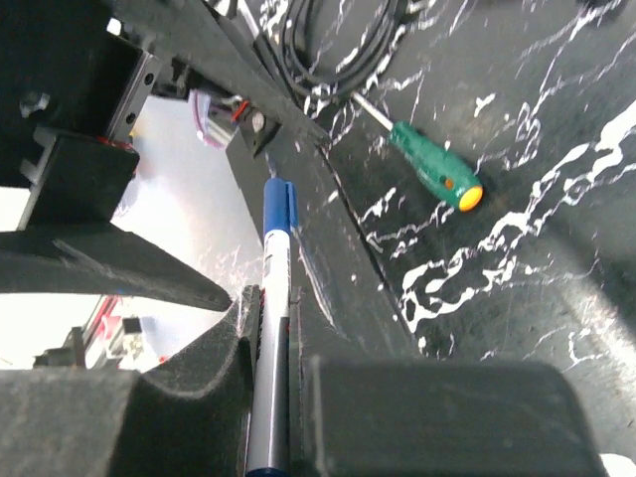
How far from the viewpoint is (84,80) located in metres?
0.16

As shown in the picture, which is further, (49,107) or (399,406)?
(49,107)

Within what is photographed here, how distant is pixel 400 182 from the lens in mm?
336

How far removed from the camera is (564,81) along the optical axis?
253 mm

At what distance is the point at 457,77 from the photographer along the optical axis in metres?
0.30

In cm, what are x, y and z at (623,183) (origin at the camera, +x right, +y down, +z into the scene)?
(15.9, -2.9, 23.0)

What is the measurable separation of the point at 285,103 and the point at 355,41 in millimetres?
252

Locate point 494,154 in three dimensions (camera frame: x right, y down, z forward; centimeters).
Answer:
(11.3, -5.4, 28.2)

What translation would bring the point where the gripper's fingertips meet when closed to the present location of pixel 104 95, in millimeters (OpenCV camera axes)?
(-78, -81, 34)

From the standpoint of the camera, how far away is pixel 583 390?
0.24 meters

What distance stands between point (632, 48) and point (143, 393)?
288 millimetres

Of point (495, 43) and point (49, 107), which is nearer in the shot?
point (49, 107)

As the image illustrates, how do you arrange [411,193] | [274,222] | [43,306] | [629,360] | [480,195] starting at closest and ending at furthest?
[274,222] → [629,360] → [480,195] → [411,193] → [43,306]

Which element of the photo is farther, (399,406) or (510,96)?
(510,96)

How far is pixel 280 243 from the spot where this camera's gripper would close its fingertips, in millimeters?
21

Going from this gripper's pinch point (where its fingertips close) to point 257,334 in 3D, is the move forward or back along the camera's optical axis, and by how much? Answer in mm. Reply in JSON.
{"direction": "back", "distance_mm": 48}

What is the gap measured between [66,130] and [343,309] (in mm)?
263

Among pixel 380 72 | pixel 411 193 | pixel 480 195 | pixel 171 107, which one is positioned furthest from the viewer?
pixel 171 107

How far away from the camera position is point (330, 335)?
0.315ft

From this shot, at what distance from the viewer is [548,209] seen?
10.11 inches

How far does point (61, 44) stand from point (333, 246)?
0.28 meters

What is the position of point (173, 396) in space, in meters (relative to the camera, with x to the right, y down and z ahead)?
(-0.014, 0.015, 0.041)

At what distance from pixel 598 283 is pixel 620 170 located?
0.06 meters

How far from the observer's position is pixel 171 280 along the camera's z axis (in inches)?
7.08

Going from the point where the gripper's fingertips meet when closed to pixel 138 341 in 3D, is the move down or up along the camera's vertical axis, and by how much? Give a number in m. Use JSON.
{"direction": "down", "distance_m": 0.159}

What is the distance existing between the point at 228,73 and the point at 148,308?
640 mm

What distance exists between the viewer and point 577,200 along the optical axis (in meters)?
0.25
